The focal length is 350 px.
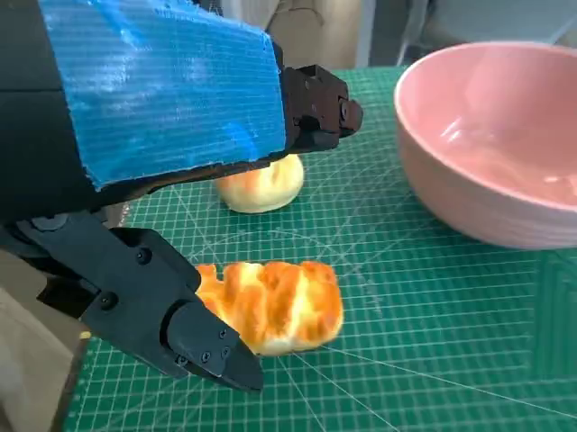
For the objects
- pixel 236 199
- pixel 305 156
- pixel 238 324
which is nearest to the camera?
pixel 238 324

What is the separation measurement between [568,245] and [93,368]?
325mm

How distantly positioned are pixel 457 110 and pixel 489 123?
3.7 cm

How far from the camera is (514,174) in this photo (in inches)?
12.88

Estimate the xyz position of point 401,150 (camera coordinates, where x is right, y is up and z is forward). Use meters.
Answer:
(0.086, 0.051, 0.266)

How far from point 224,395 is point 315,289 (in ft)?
0.300

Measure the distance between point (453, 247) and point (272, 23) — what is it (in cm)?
209.7

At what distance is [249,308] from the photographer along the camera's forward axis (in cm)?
22.1

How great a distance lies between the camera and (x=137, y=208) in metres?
0.335

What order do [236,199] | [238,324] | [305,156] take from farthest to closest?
[305,156] > [236,199] > [238,324]

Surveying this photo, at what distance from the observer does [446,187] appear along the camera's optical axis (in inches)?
8.96

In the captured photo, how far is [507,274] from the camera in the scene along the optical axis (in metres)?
0.272

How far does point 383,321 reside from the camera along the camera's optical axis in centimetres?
25.4

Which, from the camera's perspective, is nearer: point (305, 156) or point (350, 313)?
point (350, 313)

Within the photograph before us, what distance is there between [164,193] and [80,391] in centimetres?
18.0

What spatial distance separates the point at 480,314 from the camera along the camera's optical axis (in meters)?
0.253

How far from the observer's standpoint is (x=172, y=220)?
1.062 feet

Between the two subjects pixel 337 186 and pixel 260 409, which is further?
pixel 337 186

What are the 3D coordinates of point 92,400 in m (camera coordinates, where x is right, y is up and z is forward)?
(-0.128, -0.120, 0.231)

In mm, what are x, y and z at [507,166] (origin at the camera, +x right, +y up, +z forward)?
(209, 49, 333)

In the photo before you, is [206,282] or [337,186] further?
[337,186]

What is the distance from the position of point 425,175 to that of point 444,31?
1.052 m

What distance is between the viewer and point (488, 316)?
25.2 centimetres
